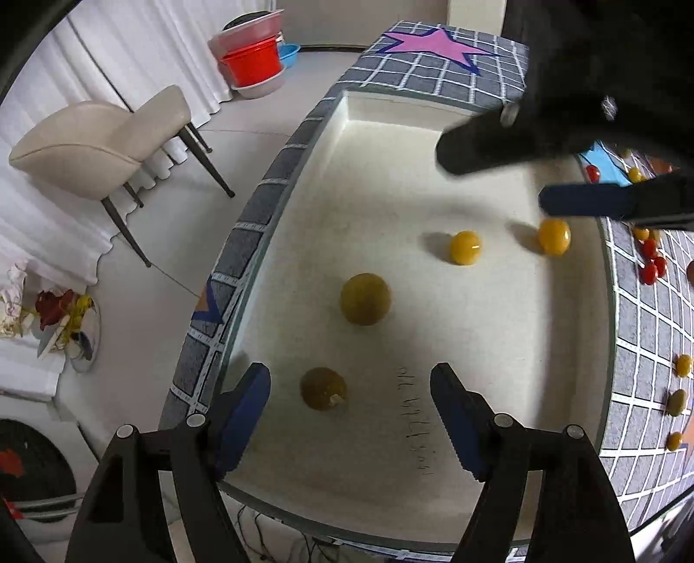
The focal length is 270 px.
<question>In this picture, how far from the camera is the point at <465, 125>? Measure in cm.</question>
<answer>6.7</answer>
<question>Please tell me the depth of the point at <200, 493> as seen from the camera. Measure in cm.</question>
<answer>4.4</answer>
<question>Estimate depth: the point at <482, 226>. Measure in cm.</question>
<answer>16.2</answer>
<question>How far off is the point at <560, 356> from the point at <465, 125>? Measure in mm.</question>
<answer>149</answer>
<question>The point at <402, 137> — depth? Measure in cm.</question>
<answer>19.5</answer>
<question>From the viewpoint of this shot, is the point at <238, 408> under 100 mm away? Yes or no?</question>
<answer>yes</answer>
